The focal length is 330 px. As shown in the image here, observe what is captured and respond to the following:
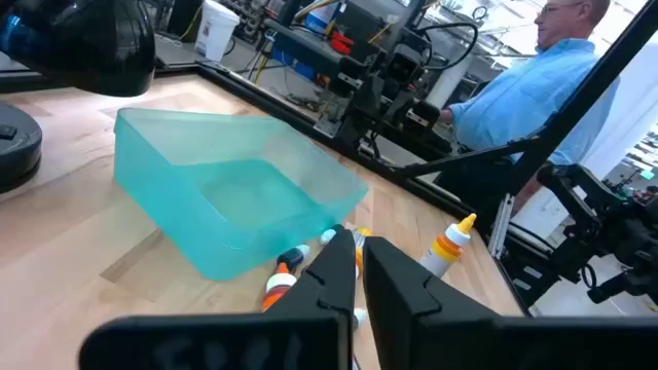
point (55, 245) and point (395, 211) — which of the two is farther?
point (395, 211)

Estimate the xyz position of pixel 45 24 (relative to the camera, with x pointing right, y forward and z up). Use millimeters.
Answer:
(-230, 265, 132)

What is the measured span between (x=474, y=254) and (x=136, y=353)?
68.0cm

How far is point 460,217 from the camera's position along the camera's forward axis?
796 millimetres

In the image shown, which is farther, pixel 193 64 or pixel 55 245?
pixel 193 64

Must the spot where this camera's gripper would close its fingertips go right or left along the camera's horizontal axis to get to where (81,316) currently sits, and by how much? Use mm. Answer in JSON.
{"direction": "left", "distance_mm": 174}

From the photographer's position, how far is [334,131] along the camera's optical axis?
0.834 metres

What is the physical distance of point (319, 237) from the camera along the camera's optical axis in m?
0.424

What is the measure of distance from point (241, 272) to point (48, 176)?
0.195m

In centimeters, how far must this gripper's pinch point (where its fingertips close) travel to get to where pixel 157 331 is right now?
8.0

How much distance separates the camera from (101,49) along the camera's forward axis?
285 millimetres

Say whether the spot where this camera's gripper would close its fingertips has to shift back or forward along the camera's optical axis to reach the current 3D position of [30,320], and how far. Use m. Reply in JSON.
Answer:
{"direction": "forward", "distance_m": 0.092}

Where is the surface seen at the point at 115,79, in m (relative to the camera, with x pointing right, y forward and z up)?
(-0.200, 0.304, 0.100)

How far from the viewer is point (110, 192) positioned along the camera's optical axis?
0.318m

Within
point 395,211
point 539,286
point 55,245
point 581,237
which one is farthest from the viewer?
point 539,286

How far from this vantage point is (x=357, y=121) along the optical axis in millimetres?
793

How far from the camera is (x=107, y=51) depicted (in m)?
0.288

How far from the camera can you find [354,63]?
0.678 m

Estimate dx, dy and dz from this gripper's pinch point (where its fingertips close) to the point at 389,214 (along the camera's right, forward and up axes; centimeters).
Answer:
(9.8, 52.1, -3.0)

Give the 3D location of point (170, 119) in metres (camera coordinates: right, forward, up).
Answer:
(-0.176, 0.360, 0.075)

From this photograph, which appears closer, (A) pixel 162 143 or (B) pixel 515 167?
(A) pixel 162 143

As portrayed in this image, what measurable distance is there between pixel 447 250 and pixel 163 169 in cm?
32.2

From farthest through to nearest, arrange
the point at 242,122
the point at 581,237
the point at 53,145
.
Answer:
the point at 581,237
the point at 242,122
the point at 53,145

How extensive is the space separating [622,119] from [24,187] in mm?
3197

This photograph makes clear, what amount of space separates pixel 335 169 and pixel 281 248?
0.542 ft

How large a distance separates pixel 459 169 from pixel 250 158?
52.3 centimetres

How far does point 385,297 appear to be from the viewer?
0.079 meters
